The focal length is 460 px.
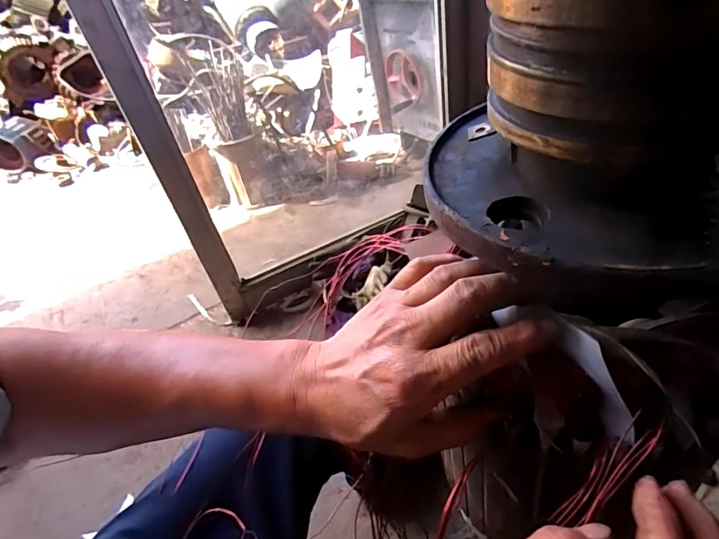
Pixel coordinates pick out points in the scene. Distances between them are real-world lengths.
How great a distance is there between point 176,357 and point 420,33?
1.298 metres

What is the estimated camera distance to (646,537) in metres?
0.173

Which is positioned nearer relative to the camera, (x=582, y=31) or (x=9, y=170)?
(x=582, y=31)

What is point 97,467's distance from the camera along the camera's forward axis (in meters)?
1.011

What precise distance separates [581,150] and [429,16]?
4.011 feet

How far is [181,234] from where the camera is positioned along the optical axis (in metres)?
2.287

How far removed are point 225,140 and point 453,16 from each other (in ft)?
2.764

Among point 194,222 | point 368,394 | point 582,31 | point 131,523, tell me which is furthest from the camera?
point 194,222

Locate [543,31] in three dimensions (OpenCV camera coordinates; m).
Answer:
(0.076, -0.098, 0.181)

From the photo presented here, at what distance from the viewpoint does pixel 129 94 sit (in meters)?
0.885

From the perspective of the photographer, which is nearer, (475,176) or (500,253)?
(500,253)

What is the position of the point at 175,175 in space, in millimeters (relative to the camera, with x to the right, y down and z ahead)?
(-378, -196, 1005)

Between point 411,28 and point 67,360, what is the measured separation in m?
1.378

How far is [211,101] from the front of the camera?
1635mm

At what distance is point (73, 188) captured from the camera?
2.203 meters

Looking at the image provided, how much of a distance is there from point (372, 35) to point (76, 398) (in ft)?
4.958

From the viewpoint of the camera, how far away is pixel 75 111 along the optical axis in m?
2.370

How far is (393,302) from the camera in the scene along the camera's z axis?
273 mm

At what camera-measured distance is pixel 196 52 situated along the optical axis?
2.604 m

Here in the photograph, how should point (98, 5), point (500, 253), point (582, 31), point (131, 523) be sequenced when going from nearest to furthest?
point (582, 31), point (500, 253), point (131, 523), point (98, 5)

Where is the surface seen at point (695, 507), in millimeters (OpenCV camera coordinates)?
(147, 104, 187)

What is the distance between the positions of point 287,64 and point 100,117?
98.7 centimetres

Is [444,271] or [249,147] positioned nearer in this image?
[444,271]
